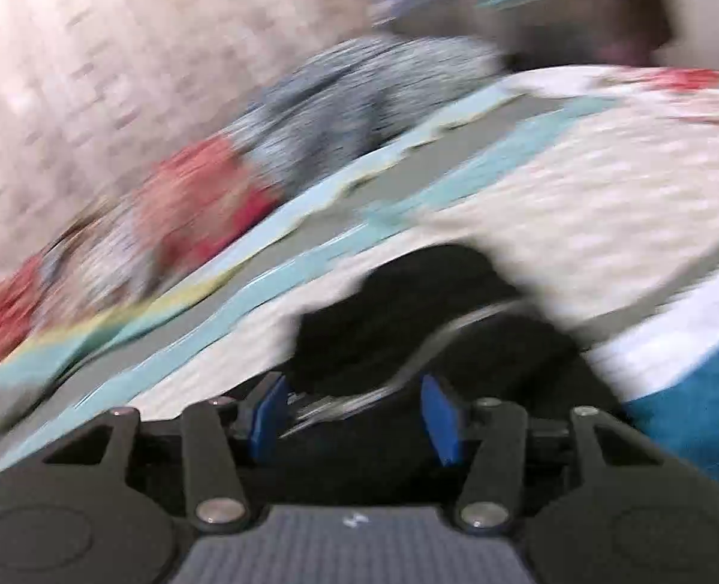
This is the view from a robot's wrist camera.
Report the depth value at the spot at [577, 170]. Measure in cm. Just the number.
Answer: 35.3
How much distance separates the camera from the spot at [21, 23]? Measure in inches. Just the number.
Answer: 37.6
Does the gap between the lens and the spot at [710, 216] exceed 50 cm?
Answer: no
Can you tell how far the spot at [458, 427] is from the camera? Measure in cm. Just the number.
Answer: 9.2
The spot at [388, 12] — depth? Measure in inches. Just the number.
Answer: 46.5
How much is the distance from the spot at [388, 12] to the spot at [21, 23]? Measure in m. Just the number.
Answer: 1.226
